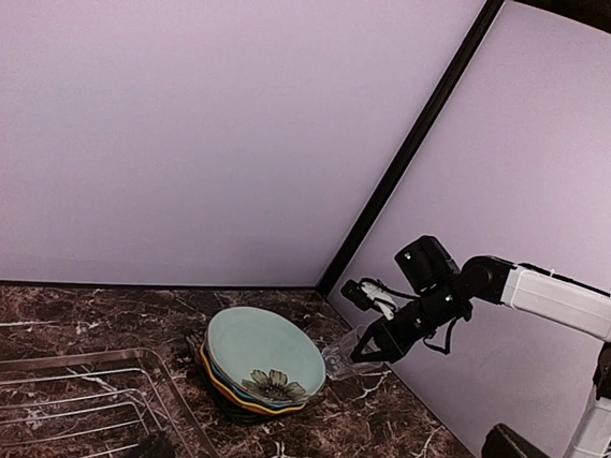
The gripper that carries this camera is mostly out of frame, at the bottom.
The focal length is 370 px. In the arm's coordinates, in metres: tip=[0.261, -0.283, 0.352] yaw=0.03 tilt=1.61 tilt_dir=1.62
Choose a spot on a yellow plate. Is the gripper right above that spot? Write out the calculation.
Yellow plate: at (253, 408)
Going straight down, the gripper lands: below the picture
Offset right in the picture: about 0.045 m
Offset up in the picture: about 0.296 m
Picture right, in the arm's axes = (cos(yaw), sin(yaw)) = (cos(0.03), sin(0.03)) = (1.000, 0.030)
Picture up, in the arm's axes = (-sin(yaw), cos(yaw)) = (-0.030, 1.000)
Move = offset right * picture right + offset up * picture up = 0.045 * (1.000, 0.030) + 0.296 * (-0.030, 1.000) = (0.036, 0.297) m
New position = tip + move = (0.261, -0.283) + (0.036, 0.297) = (0.297, 0.014) m
Distance to move = sqrt(0.036^2 + 0.297^2) = 0.299 m
Lined up (within 0.02 m)? 0.299 >= 0.02, so no
